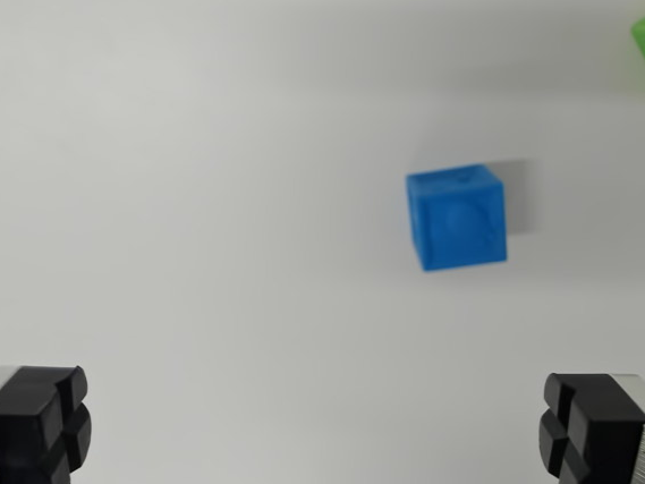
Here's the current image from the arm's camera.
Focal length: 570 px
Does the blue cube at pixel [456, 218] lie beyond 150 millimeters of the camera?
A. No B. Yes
B.
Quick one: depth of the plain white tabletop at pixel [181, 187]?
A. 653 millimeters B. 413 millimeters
B.
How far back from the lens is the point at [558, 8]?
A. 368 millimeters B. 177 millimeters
A.
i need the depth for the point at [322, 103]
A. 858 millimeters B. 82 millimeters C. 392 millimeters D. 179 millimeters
C.
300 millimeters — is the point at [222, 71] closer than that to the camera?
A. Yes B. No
B.
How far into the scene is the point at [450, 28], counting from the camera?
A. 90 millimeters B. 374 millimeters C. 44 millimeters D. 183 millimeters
B.
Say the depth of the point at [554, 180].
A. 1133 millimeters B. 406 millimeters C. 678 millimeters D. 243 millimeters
B.
